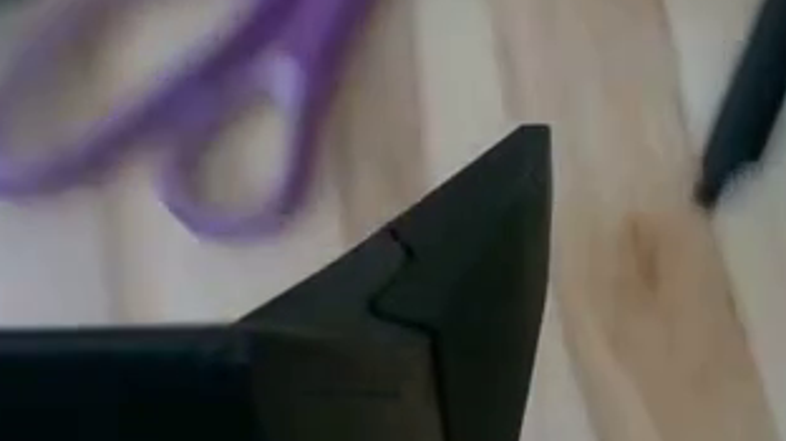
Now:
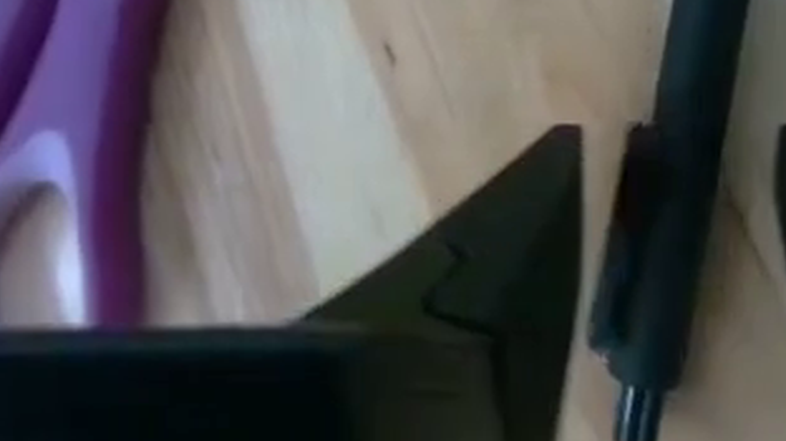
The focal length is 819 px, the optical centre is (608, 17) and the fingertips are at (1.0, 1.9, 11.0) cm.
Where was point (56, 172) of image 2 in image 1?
[279, 89]
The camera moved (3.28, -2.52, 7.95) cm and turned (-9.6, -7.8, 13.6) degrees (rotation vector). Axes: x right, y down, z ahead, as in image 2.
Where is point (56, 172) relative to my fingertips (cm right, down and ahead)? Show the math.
Same point in image 1: (279, 89)
Lens distortion: small
With the camera's turn undone = (279, 89) rotated by (9.6, 7.8, -13.6) degrees = (412, 11)
Parallax in x = 412 - 56 = 356 px
Pixels from centre = 412 - 608 = -196 px
Depth = (focal length · move right - pixels from centre · move ahead) / parallax = (819 · 3.28 - (-196) · 7.95) / 356 = (2686.32 - (-1558.2)) / 356 = 4244.52 / 356 = 11.9 cm
Right of the camera = (x - centre x) · depth / focal length = (56 - 608) · 11.9 / 819 = -8.0 cm
Down from the camera = (y - centre y) · depth / focal length = (172 - 17) · 11.9 / 819 = 2.3 cm
From the fingertips = (right, down, depth) - fingertips = (-8.0, 2.3, 11.9) - (1.0, 1.9, 11.0) = (-9.0, 0.4, 0.9) cm
Between the fingers? no
